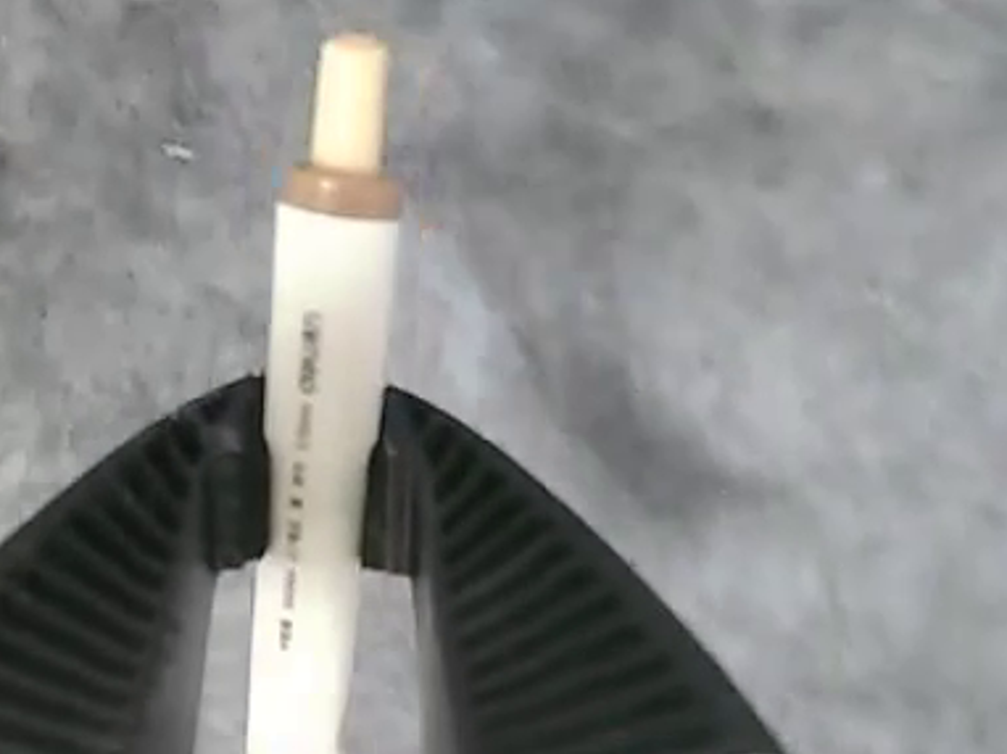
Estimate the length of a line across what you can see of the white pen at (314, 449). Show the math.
Physical span: about 1.1 cm
Edges: (268, 447), (370, 453)
Span in the image = sqrt((370 - 268)^2 + (453 - 447)^2) = 102 px
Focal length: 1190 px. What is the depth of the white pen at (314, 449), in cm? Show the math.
Distance = focal length * physical span / span in the image = 1190 * 1.1 / 102 = 12.8 cm
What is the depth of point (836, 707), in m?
0.21
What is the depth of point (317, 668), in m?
0.13
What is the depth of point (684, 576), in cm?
19.4
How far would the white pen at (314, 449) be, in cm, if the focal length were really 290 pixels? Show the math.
Distance = focal length * physical span / span in the image = 290 * 1.1 / 102 = 3.1 cm
